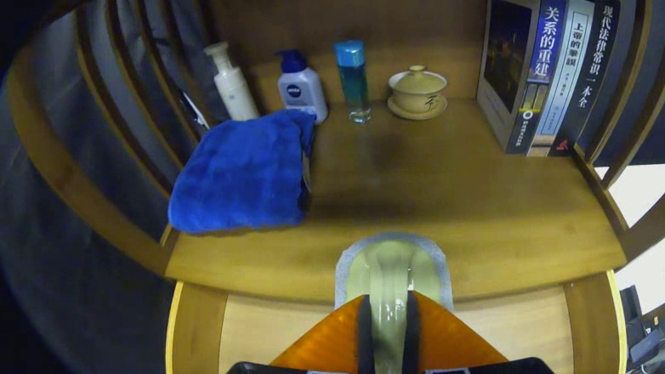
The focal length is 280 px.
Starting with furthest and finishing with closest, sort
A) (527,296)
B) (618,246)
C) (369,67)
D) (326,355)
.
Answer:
(369,67), (527,296), (618,246), (326,355)

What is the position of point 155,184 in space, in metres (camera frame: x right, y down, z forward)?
(-0.226, -0.003, 0.298)

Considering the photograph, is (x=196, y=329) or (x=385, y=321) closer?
(x=385, y=321)

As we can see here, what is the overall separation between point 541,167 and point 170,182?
480mm

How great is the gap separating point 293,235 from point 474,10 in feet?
1.405

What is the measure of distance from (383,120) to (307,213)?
0.694 feet

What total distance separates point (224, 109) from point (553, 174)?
49.9cm

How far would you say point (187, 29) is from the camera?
0.303 metres

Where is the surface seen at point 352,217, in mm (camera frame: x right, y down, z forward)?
(21, 37, 297)

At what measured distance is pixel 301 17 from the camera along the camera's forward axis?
1.127ft

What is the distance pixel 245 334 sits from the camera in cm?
33.9

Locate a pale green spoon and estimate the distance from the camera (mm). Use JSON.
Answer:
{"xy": [391, 275], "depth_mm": 136}

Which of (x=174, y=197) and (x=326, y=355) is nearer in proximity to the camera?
(x=326, y=355)

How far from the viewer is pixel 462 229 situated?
0.255 meters

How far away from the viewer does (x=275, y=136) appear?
1.011 ft

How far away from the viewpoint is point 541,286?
19.3 centimetres

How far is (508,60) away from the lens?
0.257 metres

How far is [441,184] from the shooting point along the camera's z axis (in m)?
0.304
